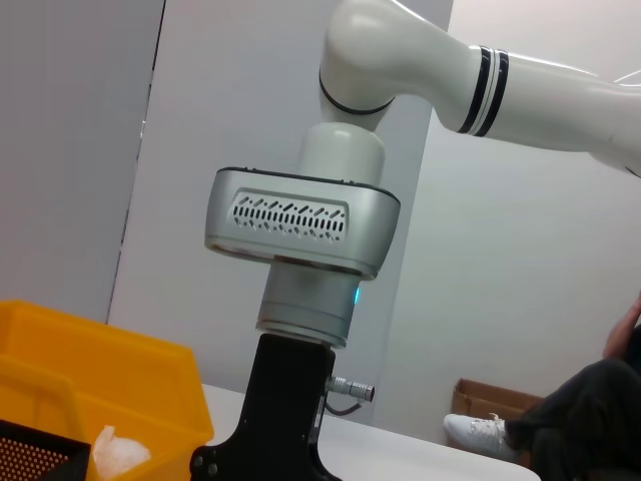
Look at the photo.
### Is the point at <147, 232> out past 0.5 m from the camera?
yes

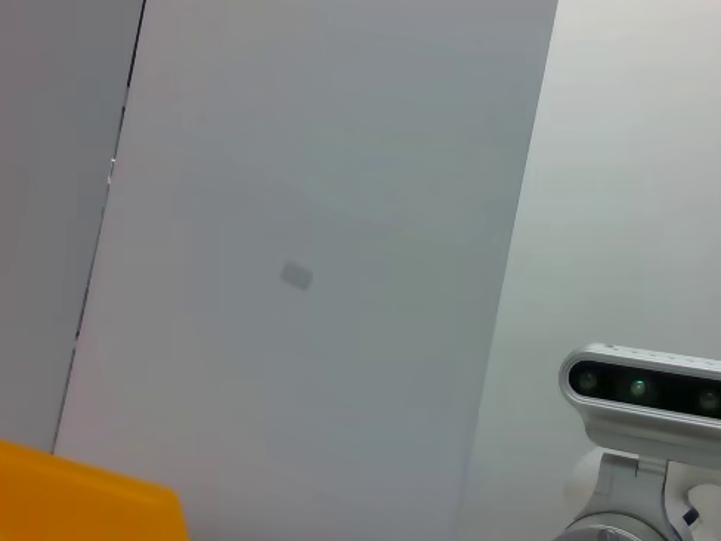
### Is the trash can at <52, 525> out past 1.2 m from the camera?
no

